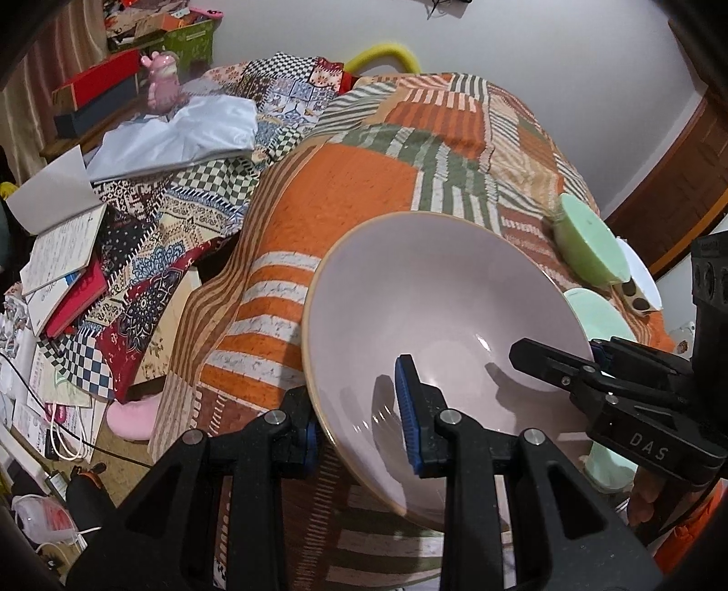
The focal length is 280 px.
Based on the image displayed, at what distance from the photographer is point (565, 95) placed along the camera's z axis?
3.368 ft

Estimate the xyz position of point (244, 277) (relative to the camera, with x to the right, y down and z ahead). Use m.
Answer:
(-0.101, -0.014, 0.221)

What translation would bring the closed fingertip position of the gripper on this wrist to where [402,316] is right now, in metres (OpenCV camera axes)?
(0.021, -0.023, 0.017)

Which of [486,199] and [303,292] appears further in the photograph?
[486,199]

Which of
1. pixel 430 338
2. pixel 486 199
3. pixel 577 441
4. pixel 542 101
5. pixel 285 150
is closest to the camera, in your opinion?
pixel 577 441

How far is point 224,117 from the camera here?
47.6 centimetres

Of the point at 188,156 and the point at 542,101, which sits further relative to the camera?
the point at 542,101

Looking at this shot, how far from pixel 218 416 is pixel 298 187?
0.191 m

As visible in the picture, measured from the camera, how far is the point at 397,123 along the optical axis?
0.370 metres

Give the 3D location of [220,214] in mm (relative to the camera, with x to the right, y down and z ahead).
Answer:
(-239, -132, 410)

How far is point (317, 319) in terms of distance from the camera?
9.6cm

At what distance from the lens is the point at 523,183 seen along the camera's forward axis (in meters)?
0.397

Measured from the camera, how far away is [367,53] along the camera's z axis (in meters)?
1.036

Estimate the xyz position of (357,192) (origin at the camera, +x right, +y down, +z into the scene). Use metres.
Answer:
(-0.006, -0.090, 0.238)

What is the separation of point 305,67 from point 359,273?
3.040 feet

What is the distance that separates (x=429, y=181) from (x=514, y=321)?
19.4 centimetres

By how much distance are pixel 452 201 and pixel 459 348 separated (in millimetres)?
178

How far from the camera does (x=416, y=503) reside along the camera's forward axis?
65mm

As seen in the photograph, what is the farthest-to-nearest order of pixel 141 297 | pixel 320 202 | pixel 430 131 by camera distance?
pixel 430 131 > pixel 141 297 > pixel 320 202

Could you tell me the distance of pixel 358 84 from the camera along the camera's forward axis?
0.671 metres

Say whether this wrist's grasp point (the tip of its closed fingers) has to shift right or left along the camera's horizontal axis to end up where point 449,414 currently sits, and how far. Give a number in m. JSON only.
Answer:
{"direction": "right", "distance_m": 0.025}

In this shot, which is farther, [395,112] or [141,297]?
[395,112]

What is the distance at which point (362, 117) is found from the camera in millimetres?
403

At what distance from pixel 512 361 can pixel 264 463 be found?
5.22 inches

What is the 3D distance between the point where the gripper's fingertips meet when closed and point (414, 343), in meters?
0.032

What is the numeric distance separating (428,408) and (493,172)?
1.356 ft

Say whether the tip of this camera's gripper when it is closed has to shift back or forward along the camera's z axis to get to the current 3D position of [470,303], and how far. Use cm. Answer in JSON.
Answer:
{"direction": "forward", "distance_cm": 2.8}
